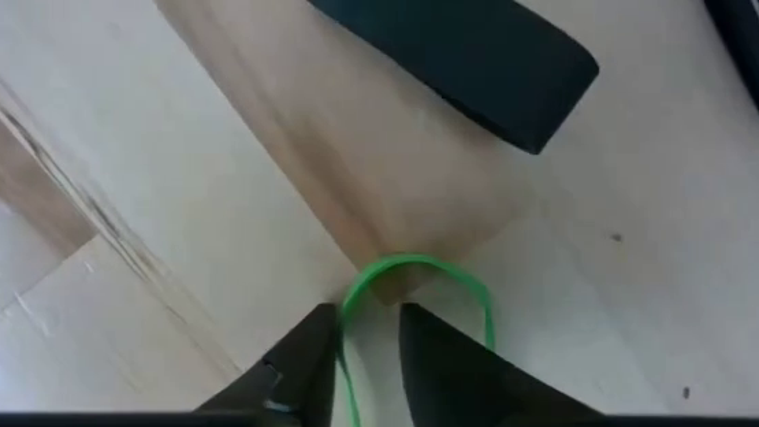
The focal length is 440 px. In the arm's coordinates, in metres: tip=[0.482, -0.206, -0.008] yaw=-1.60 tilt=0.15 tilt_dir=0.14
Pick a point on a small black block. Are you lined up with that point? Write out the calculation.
Small black block: pixel (469, 55)
Where the gripper would land: (376, 327)
Error right in the image ≈ 0.015 m
Error up in the image ≈ 0.058 m
Image right, in the arm's axes = (cos(yaw), sin(yaw)) = (cos(-1.60), sin(-1.60)) = (-0.029, -1.000)
Image up, in the arm's axes = (-sin(yaw), cos(yaw)) = (1.000, -0.029)
Move = error right · image right + error up · image up = 0.015 · (-0.029, -1.000) + 0.058 · (1.000, -0.029) = (0.058, -0.017) m
Target = tip + move = (0.482, -0.206) + (0.058, -0.017) = (0.540, -0.223) m
Length of the move = √(0.058² + (-0.017)²) = 0.060 m
Lined up (within 0.02 m)? 0.060 ≥ 0.02, so no
